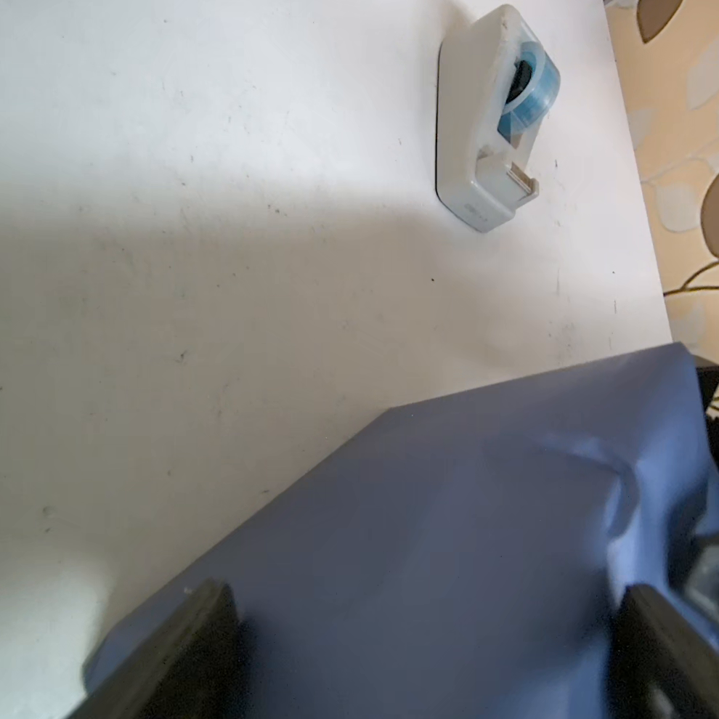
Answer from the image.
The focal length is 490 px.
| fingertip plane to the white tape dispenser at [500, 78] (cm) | 25 |
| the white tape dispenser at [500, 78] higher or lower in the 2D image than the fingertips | higher |
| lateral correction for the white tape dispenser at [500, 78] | right |
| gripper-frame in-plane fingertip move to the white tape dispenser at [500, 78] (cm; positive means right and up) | 4, 8 |
